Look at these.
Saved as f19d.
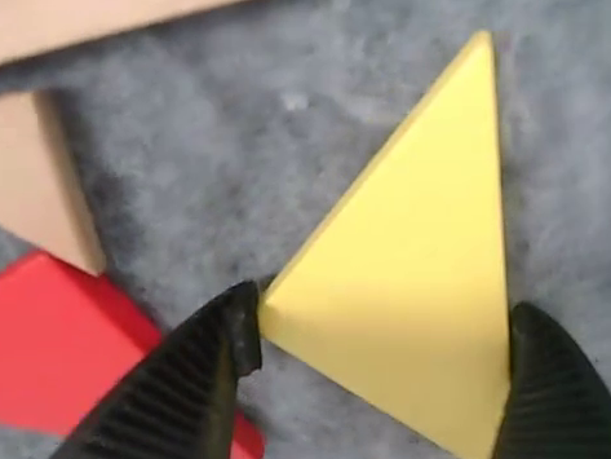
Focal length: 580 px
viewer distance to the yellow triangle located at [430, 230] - 101 mm
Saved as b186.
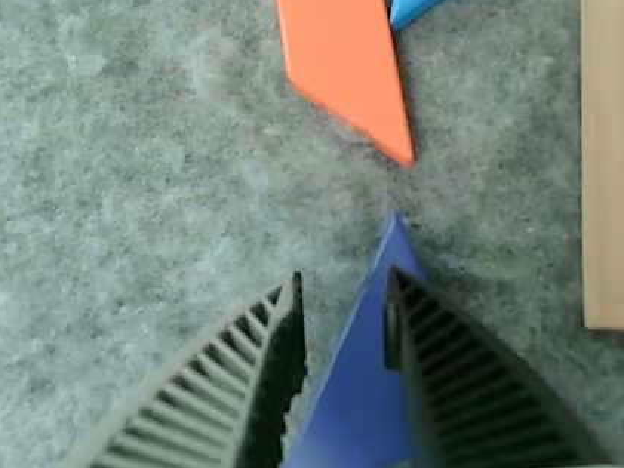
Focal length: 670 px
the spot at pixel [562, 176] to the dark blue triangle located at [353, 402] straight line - 68 mm
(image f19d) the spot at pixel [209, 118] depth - 105 mm
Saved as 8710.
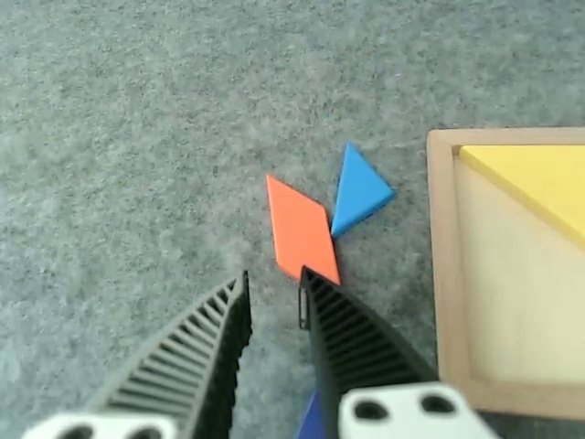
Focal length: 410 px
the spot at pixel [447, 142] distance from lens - 193 mm
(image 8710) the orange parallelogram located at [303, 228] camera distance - 184 mm
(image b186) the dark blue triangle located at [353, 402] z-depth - 139 mm
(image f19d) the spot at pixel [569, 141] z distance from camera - 99 mm
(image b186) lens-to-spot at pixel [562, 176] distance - 146 mm
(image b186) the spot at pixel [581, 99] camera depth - 148 mm
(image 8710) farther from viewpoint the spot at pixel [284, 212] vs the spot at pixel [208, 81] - The spot at pixel [208, 81]
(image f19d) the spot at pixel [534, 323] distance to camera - 108 mm
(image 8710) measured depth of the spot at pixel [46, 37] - 282 mm
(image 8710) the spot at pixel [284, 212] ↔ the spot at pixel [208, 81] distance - 104 mm
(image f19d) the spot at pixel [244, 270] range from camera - 118 mm
